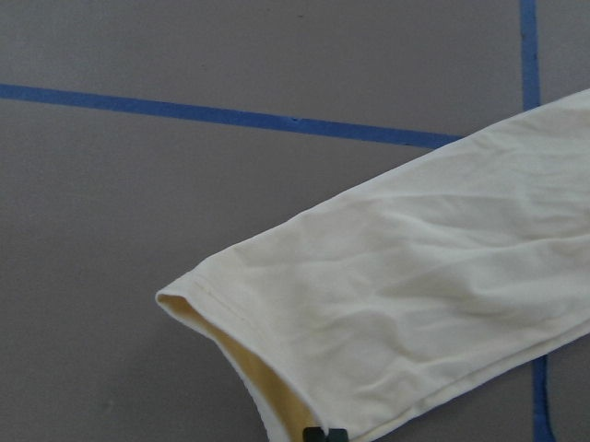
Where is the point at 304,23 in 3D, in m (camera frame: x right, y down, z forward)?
(0.006, -0.126, 0.270)

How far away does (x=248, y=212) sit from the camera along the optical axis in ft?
0.742

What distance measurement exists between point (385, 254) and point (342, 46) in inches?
5.34

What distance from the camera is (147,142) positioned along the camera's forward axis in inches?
9.52

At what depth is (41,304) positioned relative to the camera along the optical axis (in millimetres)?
211

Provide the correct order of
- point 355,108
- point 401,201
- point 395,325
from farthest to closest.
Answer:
point 355,108 → point 401,201 → point 395,325

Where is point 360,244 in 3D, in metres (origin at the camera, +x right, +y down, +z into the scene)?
(0.033, 0.011, 0.214)

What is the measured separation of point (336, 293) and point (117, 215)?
12.2 centimetres

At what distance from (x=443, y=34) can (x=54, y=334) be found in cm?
27.6

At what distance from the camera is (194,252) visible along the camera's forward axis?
0.219 m

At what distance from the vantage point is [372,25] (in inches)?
10.58

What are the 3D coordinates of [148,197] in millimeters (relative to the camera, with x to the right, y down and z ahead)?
(-79, -14, 230)

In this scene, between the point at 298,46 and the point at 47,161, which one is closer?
the point at 47,161

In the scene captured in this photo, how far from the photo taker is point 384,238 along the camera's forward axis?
21.4 cm

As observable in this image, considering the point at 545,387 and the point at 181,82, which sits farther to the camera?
the point at 181,82

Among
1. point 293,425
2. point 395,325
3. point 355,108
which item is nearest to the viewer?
point 293,425

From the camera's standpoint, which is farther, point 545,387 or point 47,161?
point 47,161

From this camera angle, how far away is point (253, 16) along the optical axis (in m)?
0.272

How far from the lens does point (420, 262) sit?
0.208 meters

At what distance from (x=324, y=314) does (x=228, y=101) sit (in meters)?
0.135

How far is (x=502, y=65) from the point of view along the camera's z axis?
0.257 m

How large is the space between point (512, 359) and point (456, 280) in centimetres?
4.3

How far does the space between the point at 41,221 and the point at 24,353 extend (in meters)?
0.067
